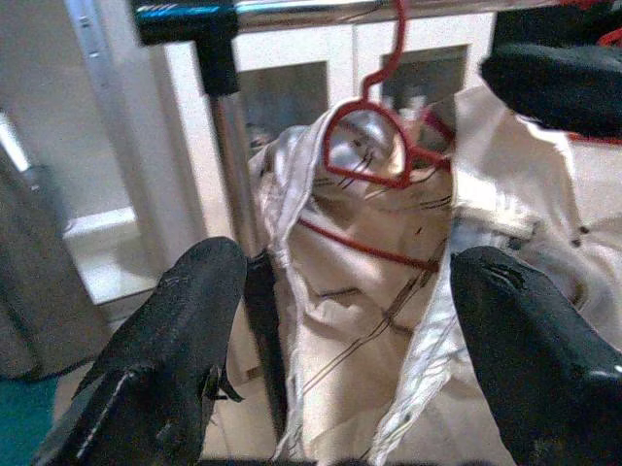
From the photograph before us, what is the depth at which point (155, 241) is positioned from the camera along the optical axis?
0.940 m

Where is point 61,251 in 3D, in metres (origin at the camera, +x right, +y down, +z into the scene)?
(-0.586, 0.045, 0.916)

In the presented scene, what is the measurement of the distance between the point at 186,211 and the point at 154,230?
3.81 inches

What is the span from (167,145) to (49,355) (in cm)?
61.6

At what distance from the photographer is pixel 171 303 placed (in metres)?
0.070

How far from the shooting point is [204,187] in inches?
31.54

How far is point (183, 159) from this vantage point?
81.7 centimetres

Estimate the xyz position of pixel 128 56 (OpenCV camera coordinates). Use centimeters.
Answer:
(-37.5, -35.6, 79.9)

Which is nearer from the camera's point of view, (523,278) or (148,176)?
(523,278)

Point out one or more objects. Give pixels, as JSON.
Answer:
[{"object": "red hanger", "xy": [374, 146]}]

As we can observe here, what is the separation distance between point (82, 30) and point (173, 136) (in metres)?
0.279

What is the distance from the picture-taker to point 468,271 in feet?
0.293

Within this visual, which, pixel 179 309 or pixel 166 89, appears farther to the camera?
pixel 166 89

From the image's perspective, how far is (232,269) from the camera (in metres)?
0.096

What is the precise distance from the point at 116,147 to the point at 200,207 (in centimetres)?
23.6

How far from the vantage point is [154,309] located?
0.069 m

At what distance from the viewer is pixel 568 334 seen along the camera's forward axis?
63 mm
